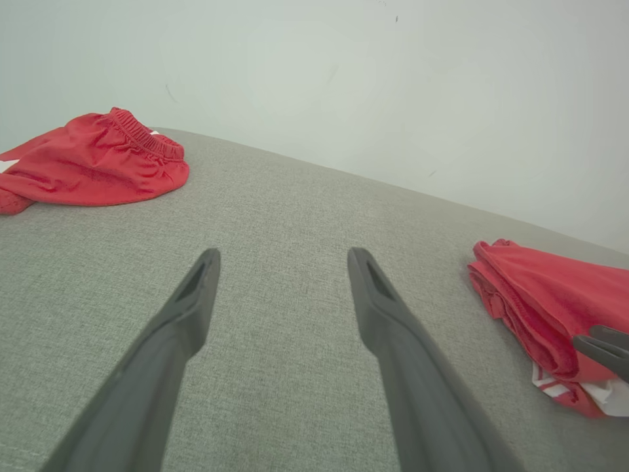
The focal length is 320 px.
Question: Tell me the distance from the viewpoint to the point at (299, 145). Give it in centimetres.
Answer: Depth: 68.0 centimetres.

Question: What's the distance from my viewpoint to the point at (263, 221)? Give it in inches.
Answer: Around 12.4 inches.

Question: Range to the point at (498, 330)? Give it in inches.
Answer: It's 11.1 inches away.

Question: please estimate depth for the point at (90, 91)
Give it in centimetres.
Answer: Approximately 62.1 centimetres.

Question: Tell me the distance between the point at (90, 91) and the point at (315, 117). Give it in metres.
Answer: ~0.479 metres

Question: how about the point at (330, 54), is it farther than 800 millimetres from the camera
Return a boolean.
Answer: False

